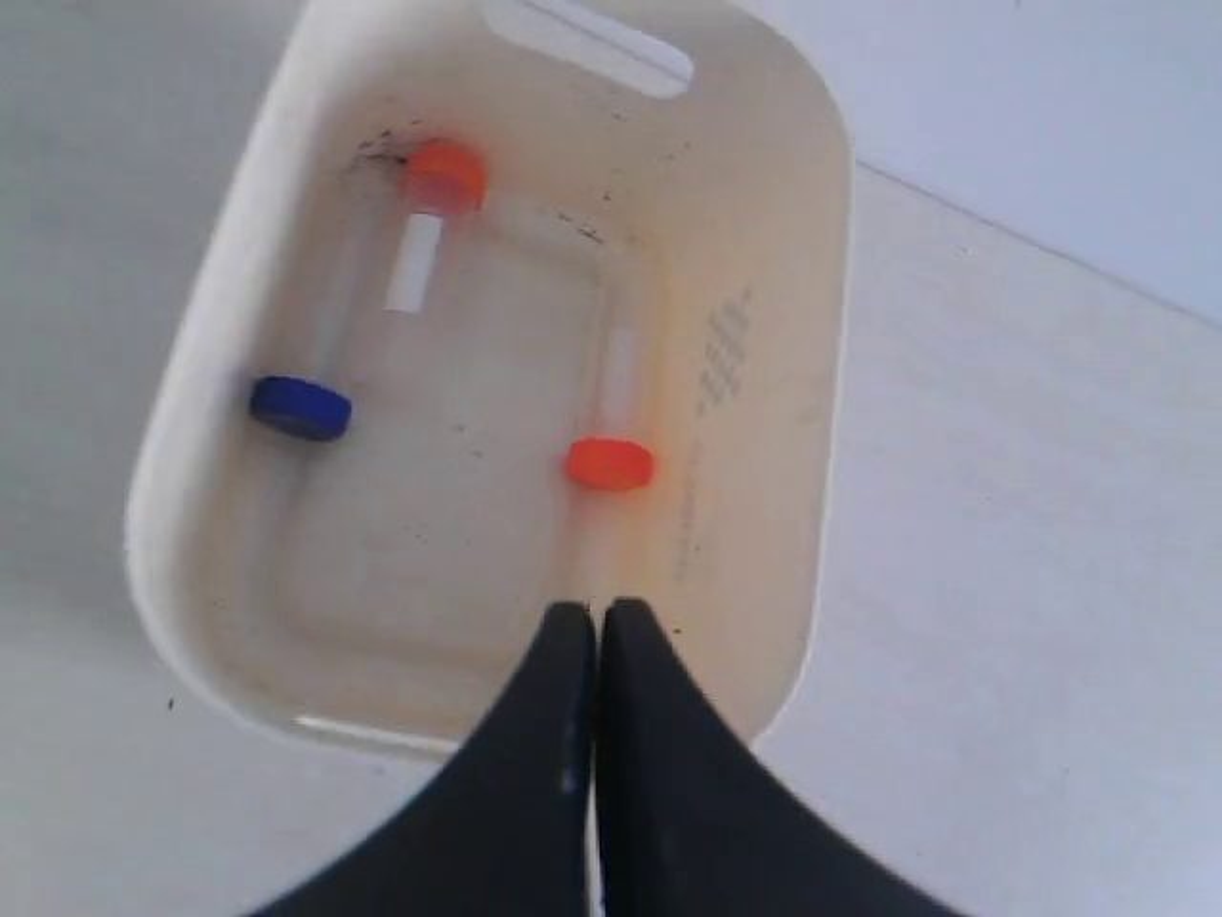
Sliding the orange cap located at (608, 461) straight sideways in the image until it meets the blue cap located at (302, 405), which direction would it travel: right or left?
1. left 2. right
=> 1
If the image is turned a quarter turn clockwise, does the orange cap located at (608, 461) end up higher or lower than the blue cap located at (302, 405)?
1. lower 2. higher
=> 1
